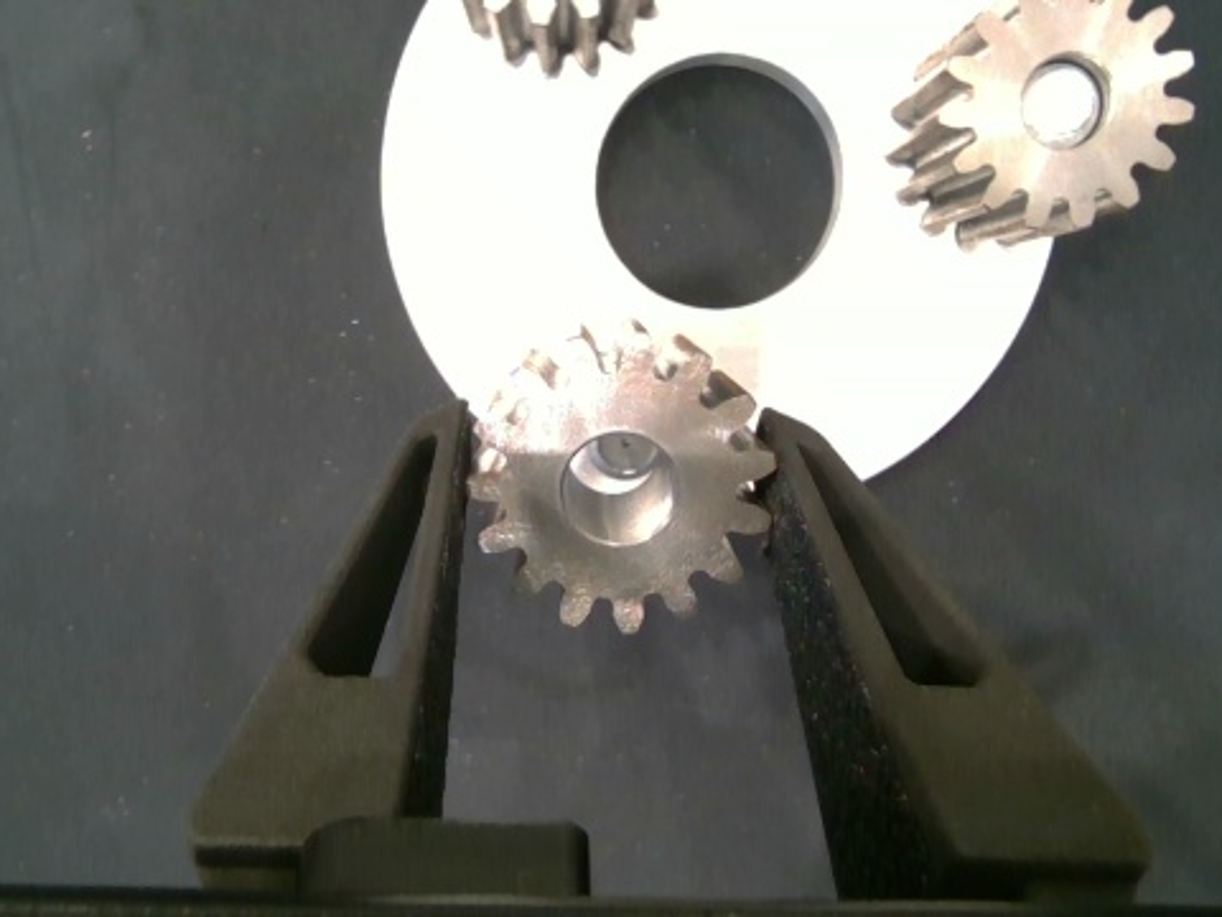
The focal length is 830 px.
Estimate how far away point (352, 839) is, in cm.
6.2
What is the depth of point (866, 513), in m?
0.098
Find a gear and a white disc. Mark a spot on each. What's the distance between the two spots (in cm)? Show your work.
Gear: pixel (625, 457), depth: about 11.8 cm
White disc: pixel (866, 352), depth: about 17.0 cm
Gap across the image: about 5.9 cm
Depth gap = 17.0 - 11.8 = 5.2 cm
Total distance = sqrt(gap across the image^2 + depth gap^2) = sqrt(5.9^2 + 5.2^2) = 7.9 cm
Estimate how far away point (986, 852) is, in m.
0.063
